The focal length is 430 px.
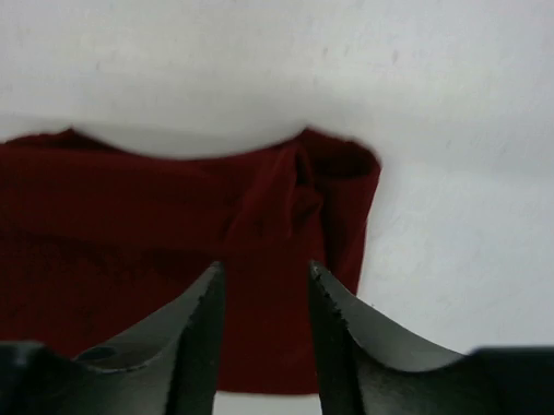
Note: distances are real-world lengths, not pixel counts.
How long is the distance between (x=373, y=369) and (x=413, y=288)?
256 mm

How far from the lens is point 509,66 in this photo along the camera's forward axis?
0.864 feet

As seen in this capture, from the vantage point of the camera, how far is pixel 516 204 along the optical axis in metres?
0.285

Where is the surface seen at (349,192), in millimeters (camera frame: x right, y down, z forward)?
(43, -9, 257)

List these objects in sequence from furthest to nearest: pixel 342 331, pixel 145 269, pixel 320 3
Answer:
pixel 145 269 > pixel 320 3 > pixel 342 331

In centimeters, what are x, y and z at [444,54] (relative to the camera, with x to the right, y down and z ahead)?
(10.2, -9.4, 26.4)

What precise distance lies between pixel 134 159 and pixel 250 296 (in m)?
0.119

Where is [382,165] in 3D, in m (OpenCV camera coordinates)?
(0.069, -0.028, 0.283)

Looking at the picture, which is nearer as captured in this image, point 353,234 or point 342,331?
point 342,331

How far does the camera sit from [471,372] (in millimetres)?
39

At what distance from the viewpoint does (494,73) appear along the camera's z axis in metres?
0.265

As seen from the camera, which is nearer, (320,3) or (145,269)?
(320,3)

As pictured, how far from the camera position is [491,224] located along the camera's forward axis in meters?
0.289

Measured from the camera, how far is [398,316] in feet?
1.019

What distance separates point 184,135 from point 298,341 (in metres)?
0.163

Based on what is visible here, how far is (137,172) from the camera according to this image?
0.860 feet

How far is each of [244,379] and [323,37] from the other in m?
0.243

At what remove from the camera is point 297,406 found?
1.103 ft

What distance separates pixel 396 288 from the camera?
305 millimetres

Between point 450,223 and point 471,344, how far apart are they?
9.6 cm

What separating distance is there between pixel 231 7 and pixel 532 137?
0.207 meters

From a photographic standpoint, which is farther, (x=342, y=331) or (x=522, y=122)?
(x=522, y=122)

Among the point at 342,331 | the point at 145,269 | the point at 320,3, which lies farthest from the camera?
the point at 145,269
